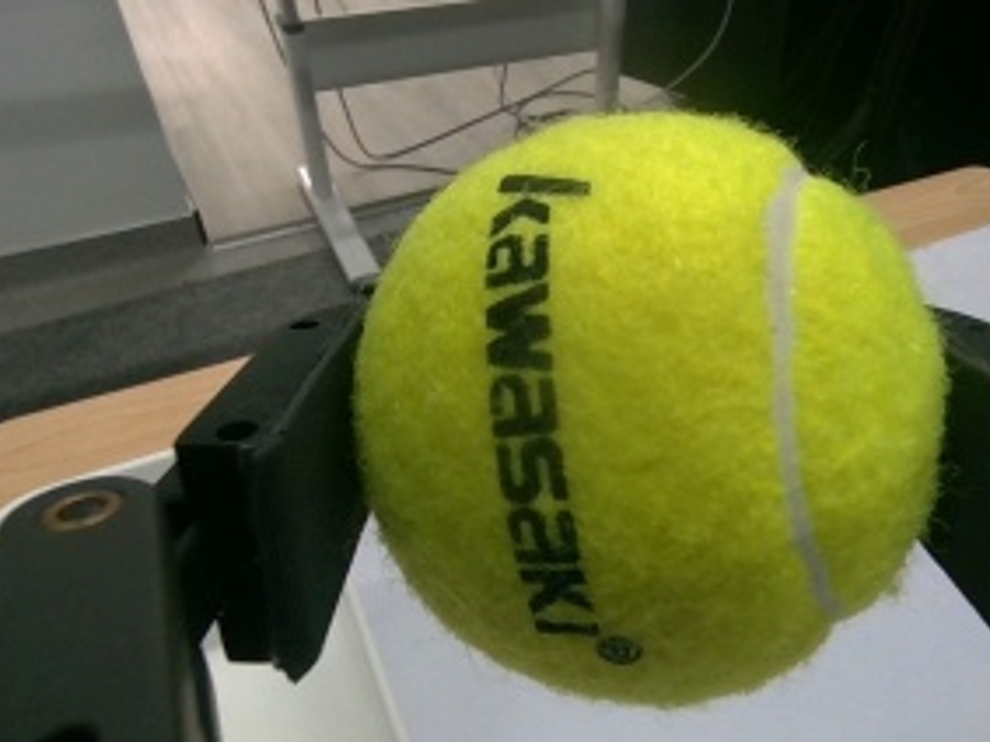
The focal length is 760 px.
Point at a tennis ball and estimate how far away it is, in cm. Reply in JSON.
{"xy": [648, 376], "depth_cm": 7.0}
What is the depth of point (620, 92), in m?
2.348
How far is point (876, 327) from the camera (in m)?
0.075
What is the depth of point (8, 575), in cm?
6.4
